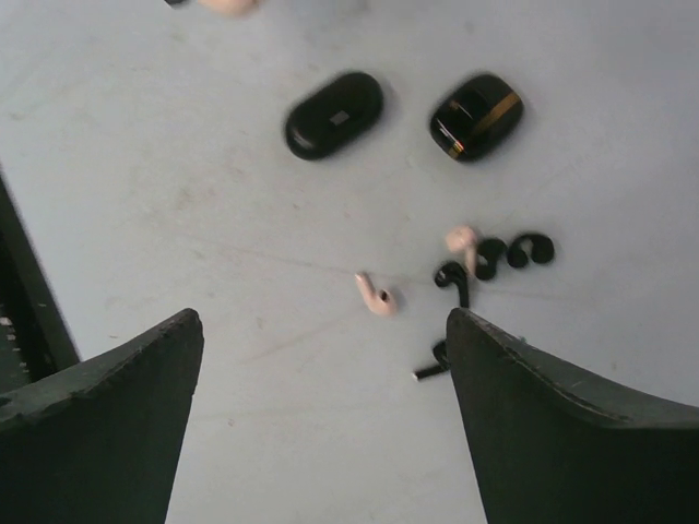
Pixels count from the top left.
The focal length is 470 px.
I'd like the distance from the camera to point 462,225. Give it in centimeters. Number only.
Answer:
29.2
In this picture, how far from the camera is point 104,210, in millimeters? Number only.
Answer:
300
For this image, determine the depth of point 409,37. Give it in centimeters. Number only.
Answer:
30.6
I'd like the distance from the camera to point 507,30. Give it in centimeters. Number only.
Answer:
30.5
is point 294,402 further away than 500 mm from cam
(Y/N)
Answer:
N
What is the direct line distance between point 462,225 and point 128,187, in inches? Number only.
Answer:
8.5
